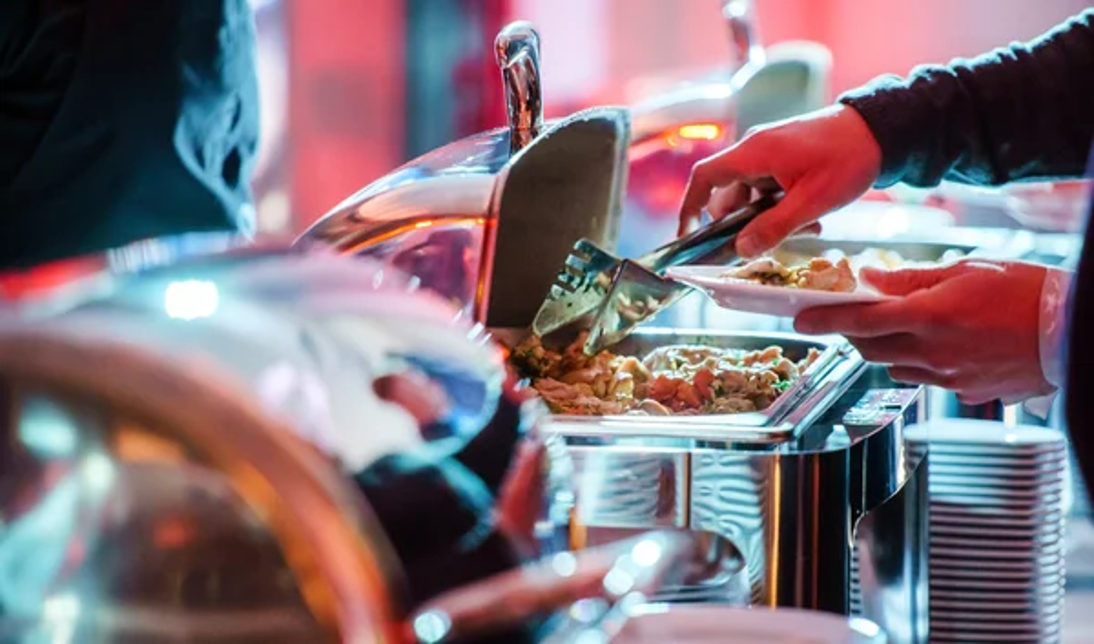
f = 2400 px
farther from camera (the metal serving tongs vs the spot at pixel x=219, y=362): The metal serving tongs.
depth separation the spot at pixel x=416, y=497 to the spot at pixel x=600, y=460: 1.7 ft.
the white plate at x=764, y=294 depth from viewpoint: 7.4 ft.
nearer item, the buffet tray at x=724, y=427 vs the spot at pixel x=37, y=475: The spot at pixel x=37, y=475.
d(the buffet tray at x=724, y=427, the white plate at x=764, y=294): 0.7 ft.
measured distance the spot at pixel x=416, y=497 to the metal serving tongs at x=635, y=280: 2.9 ft.
